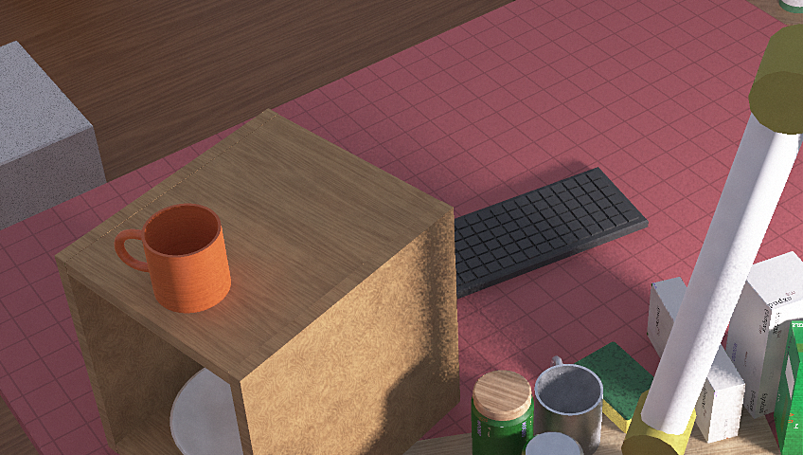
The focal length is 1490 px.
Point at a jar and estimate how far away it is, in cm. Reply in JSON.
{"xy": [501, 413], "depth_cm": 158.7}
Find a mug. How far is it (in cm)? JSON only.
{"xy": [186, 273], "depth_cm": 145.3}
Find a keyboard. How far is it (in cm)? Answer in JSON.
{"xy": [540, 229], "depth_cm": 199.0}
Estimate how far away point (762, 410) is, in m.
1.75
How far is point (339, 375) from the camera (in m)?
1.55
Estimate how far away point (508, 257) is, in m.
1.95
